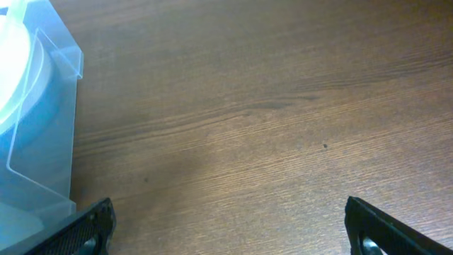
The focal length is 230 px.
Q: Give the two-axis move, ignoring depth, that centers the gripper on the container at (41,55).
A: 0.226 m to the left and 0.035 m up.
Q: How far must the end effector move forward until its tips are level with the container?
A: Close to 0.216 m.
